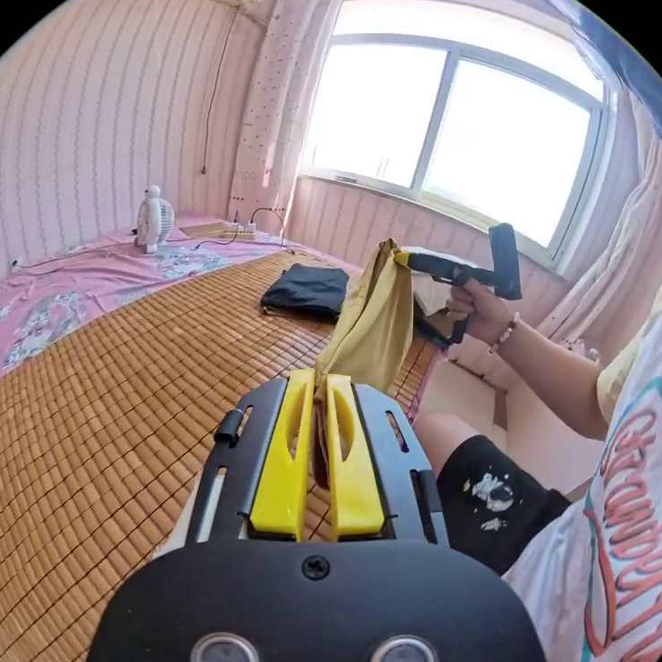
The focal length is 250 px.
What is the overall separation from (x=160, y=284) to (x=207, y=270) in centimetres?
18.7

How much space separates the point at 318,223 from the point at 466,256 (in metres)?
0.997

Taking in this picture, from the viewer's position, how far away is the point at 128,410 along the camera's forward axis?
1.121 feet

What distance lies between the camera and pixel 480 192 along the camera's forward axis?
4.202ft

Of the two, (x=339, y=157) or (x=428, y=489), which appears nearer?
(x=428, y=489)

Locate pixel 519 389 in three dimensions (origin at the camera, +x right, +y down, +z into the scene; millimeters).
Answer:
(1218, 326, 1332)

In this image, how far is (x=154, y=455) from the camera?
0.296 m

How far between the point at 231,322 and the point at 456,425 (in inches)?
22.34

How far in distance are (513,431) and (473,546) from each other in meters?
1.297

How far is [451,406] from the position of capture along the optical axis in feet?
4.348

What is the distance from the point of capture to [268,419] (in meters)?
0.086

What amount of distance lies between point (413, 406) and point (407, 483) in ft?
1.603

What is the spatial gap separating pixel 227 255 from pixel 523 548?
122.2 cm

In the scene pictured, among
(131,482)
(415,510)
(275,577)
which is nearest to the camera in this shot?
(275,577)

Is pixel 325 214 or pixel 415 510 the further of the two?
pixel 325 214

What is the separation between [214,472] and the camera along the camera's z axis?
65mm

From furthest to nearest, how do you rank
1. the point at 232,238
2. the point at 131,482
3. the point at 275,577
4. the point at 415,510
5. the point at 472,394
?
the point at 472,394
the point at 232,238
the point at 131,482
the point at 415,510
the point at 275,577

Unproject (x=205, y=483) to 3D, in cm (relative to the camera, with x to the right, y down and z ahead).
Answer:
(-3.8, 4.4, 6.0)

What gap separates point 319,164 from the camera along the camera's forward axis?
167.4cm

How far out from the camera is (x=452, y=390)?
4.716 ft

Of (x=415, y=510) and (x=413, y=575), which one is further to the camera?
(x=415, y=510)

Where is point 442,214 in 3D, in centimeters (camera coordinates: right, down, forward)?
(63.4, -68.3, 131.2)

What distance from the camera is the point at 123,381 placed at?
38.6cm
